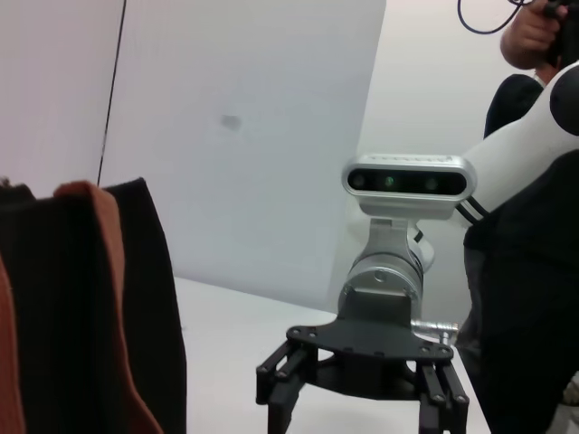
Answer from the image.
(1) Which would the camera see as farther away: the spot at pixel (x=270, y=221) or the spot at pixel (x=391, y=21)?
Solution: Farther: the spot at pixel (x=391, y=21)
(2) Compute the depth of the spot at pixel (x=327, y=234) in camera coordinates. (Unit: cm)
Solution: It's about 90.8 cm away.
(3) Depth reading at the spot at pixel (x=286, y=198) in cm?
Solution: Close to 91.2 cm.
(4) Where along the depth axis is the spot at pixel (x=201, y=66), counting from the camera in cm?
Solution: 89.1 cm, roughly.
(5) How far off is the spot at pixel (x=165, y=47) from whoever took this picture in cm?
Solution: 89.3 cm.
